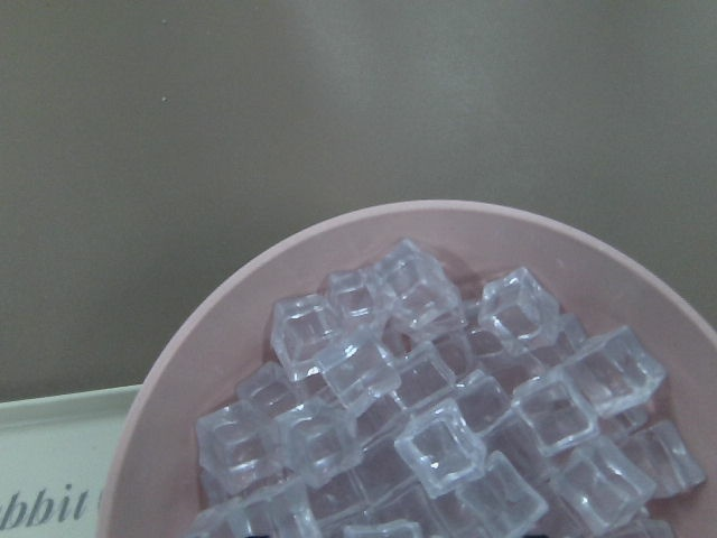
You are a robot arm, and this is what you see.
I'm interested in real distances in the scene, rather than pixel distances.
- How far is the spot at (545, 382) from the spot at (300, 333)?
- roughly 92 mm
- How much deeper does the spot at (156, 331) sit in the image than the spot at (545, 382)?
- roughly 64 mm
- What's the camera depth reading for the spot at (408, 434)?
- roughly 188 mm
